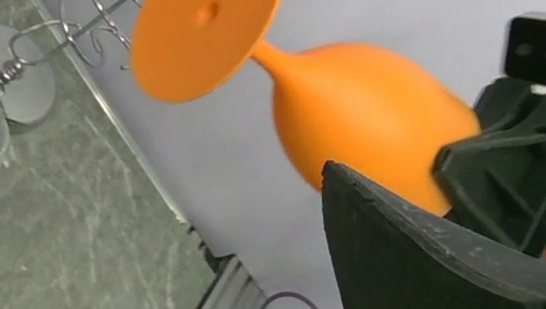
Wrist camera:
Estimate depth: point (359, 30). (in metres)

0.697 metres.

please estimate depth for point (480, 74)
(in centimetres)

68.3 centimetres.

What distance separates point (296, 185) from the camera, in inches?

32.5 inches.

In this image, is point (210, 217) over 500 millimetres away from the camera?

Yep.

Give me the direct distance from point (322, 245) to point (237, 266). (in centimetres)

15.0 centimetres.

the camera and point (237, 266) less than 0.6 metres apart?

Nope.

